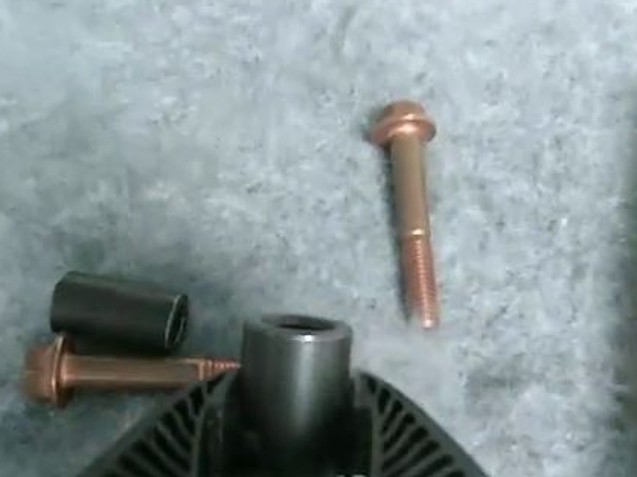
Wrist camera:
the spot at column 518, row 46 ↔ the black sleeve at column 296, row 351 distance: 0.178 m.
the spot at column 232, row 44 ↔ the spot at column 566, row 142 distance: 0.119 m.
the spot at column 336, row 20 ↔ the spot at column 381, row 58 distance: 0.023 m.
